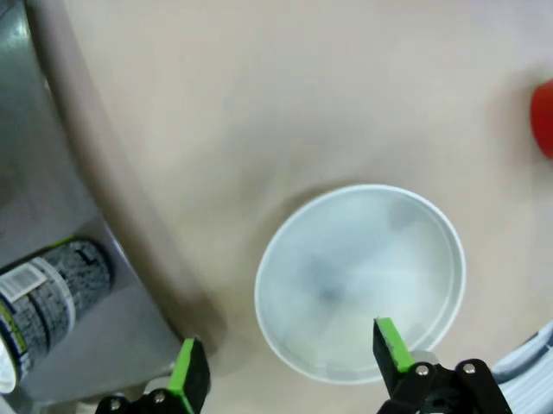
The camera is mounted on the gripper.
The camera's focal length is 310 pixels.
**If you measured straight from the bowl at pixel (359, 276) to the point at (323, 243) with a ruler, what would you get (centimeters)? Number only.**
3.4

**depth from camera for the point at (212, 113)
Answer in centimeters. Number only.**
16.9

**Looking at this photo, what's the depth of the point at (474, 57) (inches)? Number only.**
6.8

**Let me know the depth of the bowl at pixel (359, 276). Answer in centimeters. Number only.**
19.3

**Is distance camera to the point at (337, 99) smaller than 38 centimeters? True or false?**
True

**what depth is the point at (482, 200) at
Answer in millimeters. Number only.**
196

